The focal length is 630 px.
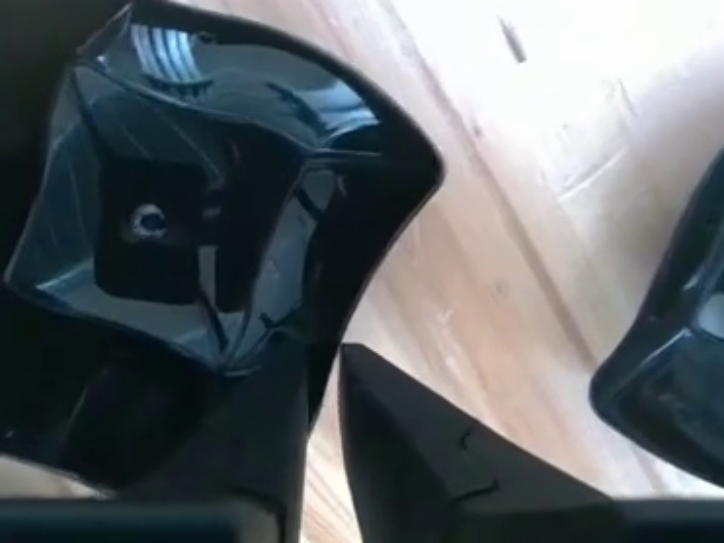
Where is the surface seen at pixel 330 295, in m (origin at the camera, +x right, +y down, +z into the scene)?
(-0.006, 0.004, 0.109)

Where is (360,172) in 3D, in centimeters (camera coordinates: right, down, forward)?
(-0.1, -1.6, 10.3)

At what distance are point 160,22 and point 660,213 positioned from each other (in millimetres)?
106

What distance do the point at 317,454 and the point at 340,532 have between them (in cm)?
2.3

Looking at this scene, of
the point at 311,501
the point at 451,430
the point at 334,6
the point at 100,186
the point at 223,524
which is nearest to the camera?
the point at 223,524

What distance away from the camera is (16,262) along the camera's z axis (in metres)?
0.098

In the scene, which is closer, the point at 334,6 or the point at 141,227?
the point at 141,227

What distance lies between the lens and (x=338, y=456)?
0.491ft

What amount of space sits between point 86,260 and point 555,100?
9.6cm

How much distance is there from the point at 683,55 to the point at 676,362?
0.195 ft

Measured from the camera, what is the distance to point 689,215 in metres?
0.119

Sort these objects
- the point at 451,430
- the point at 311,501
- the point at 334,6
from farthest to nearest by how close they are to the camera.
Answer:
the point at 311,501
the point at 334,6
the point at 451,430

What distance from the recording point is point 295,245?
0.104 meters

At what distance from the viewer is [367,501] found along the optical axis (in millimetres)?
89

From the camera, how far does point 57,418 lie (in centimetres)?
10.2

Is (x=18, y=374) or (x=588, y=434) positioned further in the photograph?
(x=588, y=434)

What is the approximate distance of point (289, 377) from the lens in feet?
0.296

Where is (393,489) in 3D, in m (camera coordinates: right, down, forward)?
(0.003, 0.026, 0.077)

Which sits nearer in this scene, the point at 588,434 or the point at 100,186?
the point at 100,186

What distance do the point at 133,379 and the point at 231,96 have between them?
0.050 metres

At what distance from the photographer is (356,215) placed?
10.6 cm

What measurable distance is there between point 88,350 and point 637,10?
0.120 meters

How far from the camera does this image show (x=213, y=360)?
10.5cm
